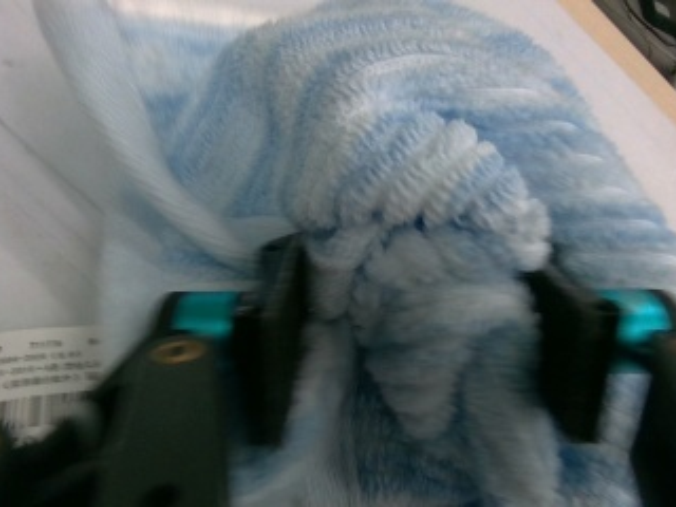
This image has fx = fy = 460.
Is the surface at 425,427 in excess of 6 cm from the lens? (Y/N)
Y

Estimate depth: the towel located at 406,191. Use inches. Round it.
Its depth is about 3 in.

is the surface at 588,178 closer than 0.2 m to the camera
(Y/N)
Y

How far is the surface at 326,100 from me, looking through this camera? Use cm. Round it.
Close to 8 cm.

